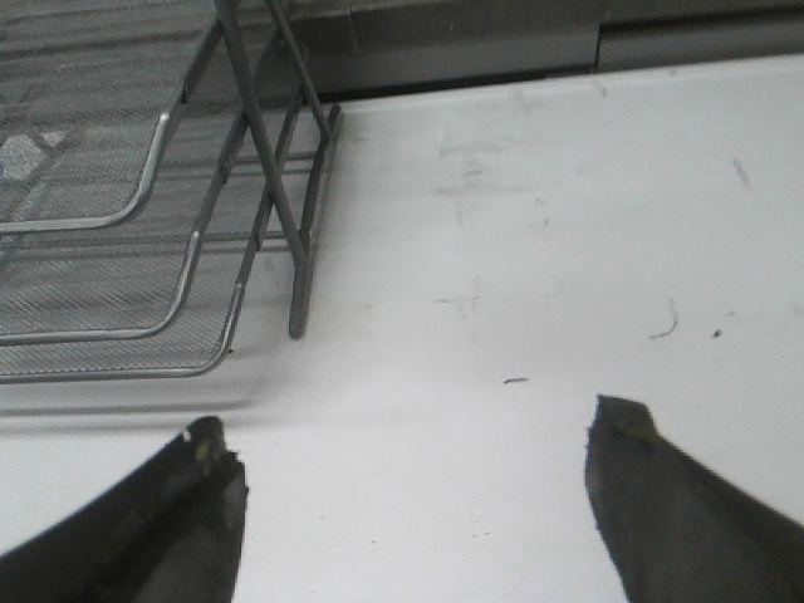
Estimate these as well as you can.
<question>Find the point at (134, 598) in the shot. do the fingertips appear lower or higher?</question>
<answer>higher</answer>
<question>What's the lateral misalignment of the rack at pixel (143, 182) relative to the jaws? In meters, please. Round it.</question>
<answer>0.13 left</answer>
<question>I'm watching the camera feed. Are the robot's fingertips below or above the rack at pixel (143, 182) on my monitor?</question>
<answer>below</answer>
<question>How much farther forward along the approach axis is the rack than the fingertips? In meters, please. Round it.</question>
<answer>0.20</answer>
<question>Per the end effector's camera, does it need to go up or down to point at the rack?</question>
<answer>up</answer>
